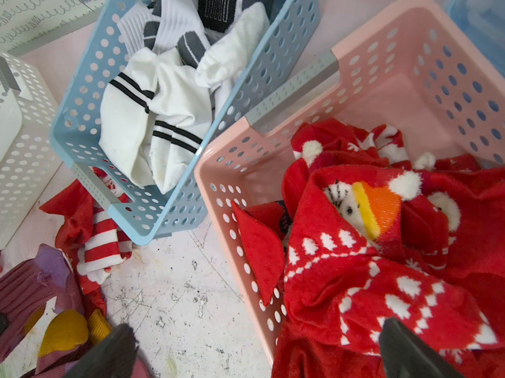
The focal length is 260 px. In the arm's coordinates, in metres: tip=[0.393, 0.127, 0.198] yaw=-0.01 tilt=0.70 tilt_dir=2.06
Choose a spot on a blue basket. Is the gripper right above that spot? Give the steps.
Blue basket: pixel (98, 69)
Where the gripper would land: (306, 285)
Gap right in the image ~ -0.253 m
Gap up in the image ~ 0.218 m
Image right, in the arm's axes = (cos(yaw), sin(yaw)) = (cos(-0.01), sin(-0.01)) = (1.000, -0.010)
Image up, in the arm's axes = (-sin(yaw), cos(yaw)) = (0.010, 1.000)
Move = gap right * image right + gap up * image up = -0.253 * (1.000, -0.010) + 0.218 * (0.010, 1.000) = (-0.251, 0.221) m
New position = tip + move = (0.393, 0.127) + (-0.251, 0.221) = (0.142, 0.348) m
Distance to move = sqrt((-0.251)**2 + 0.221**2) = 0.334 m
Lined up (within 0.02 m)? 0.334 >= 0.02, so no
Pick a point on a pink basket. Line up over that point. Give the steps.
Pink basket: pixel (420, 82)
Where the gripper would land: (306, 285)
Gap right in the image ~ 0.091 m
Gap up in the image ~ 0.157 m
Image right, in the arm's axes = (cos(yaw), sin(yaw)) = (cos(-0.01), sin(-0.01)) = (1.000, -0.010)
Image up, in the arm's axes = (-sin(yaw), cos(yaw)) = (0.010, 1.000)
Move = gap right * image right + gap up * image up = 0.091 * (1.000, -0.010) + 0.157 * (0.010, 1.000) = (0.093, 0.156) m
New position = tip + move = (0.393, 0.127) + (0.093, 0.156) = (0.486, 0.283) m
Distance to move = sqrt(0.093**2 + 0.156**2) = 0.182 m
Lined up to begin with (within 0.02 m)? 0.182 >= 0.02, so no
